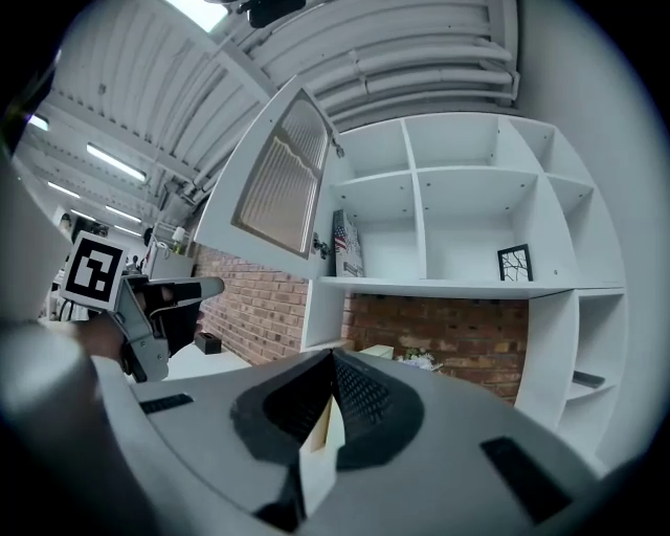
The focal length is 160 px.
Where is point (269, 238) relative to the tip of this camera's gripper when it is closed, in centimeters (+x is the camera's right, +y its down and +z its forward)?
(-12.4, -11.6, 19.3)

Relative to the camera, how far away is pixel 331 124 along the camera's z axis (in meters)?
0.505

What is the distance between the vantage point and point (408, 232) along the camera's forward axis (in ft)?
1.894

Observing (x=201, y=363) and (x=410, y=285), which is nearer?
(x=410, y=285)

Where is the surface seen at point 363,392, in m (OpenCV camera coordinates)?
(0.015, 0.065, 0.071)

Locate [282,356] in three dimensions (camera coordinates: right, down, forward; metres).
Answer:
(-0.283, 0.467, 0.764)

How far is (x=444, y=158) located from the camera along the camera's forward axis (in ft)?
1.786

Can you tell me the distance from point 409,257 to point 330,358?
1.789 ft

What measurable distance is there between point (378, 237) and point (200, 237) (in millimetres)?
585

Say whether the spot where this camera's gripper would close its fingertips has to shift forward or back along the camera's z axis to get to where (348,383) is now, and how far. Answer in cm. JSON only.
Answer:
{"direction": "back", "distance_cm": 2.2}

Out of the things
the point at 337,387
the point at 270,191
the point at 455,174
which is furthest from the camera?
the point at 455,174

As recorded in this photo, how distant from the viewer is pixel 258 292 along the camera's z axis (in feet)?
3.162

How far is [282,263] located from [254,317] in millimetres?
781

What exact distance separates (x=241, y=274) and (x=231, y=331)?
43.1 centimetres

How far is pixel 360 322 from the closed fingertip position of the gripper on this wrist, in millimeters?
570

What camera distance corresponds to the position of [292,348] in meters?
0.749

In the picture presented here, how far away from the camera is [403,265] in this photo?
1.835ft

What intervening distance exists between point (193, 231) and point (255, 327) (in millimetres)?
2437

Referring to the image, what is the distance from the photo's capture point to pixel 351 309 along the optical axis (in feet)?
2.202

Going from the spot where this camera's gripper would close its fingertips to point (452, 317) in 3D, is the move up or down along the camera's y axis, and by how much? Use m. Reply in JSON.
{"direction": "down", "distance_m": 0.123}

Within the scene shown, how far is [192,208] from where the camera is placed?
2246 millimetres

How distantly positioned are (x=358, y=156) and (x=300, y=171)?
0.427 m

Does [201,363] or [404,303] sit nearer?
[404,303]

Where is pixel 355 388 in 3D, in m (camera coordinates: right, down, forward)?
(0.012, 0.068, 0.077)

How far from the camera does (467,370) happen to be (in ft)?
1.347

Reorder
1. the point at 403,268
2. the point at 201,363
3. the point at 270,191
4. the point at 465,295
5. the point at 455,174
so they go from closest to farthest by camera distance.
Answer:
the point at 270,191 → the point at 455,174 → the point at 465,295 → the point at 403,268 → the point at 201,363

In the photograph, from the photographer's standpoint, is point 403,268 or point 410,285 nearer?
point 410,285
